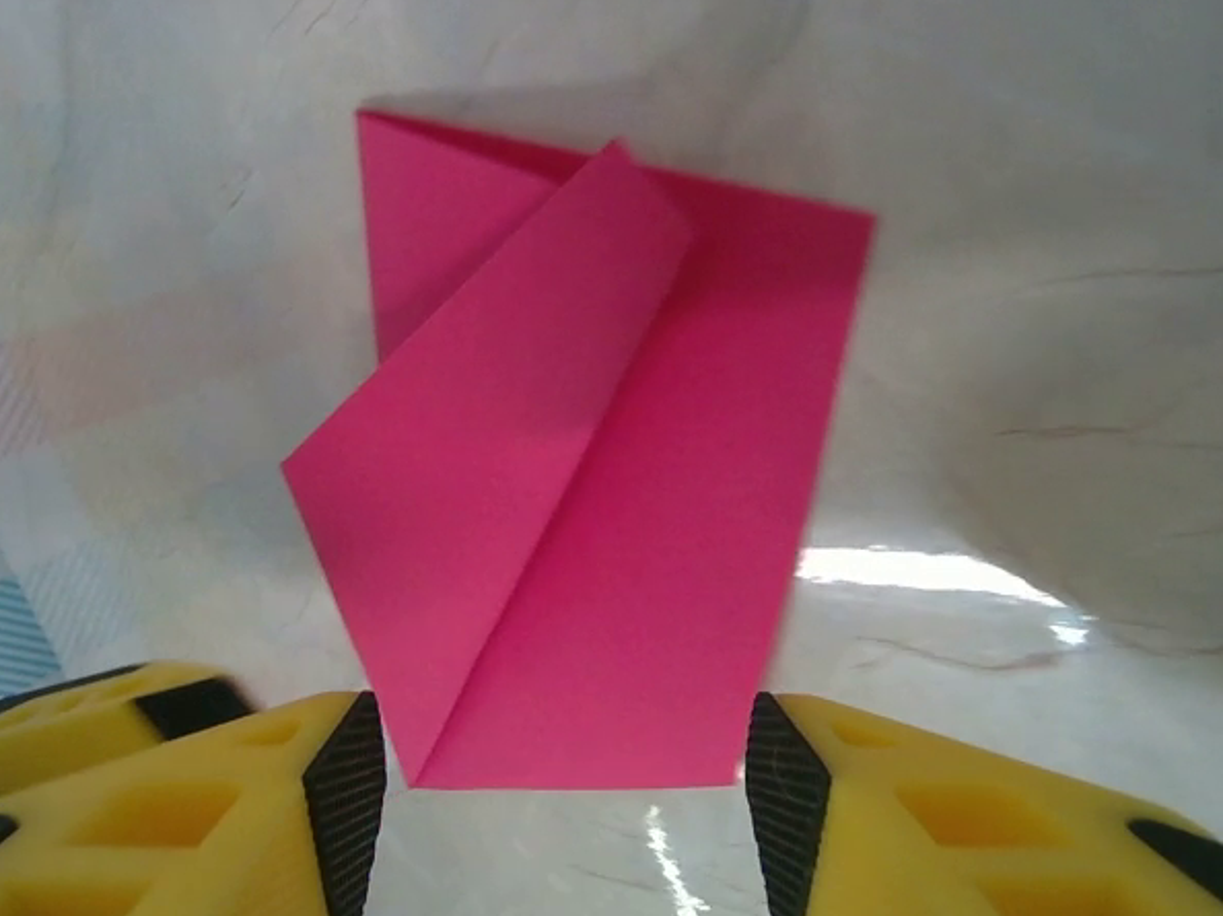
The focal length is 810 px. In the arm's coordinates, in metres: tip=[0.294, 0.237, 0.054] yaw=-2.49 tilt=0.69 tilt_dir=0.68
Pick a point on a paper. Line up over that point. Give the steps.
Paper: at (552, 505)
Spot straight below the gripper: (752, 555)
Gap right in the image ≈ -0.035 m
Gap up in the image ≈ -0.003 m
Image right, in the arm's axes = (cos(yaw), sin(yaw)) = (cos(-2.49), sin(-2.49)) = (-0.795, -0.606)
Image up, in the arm's axes = (-sin(yaw), cos(yaw)) = (0.606, -0.795)
Move = gap right × image right + gap up × image up = -0.035 × (-0.795, -0.606) + (-0.003) × (0.606, -0.795) = (0.026, 0.024) m
New position = tip + move = (0.294, 0.237) + (0.026, 0.024) = (0.320, 0.261) m
Length of the move = √(0.026² + 0.024²) = 0.035 m
Lined up before the move (within 0.02 m)? 0.035 ≥ 0.02, so no
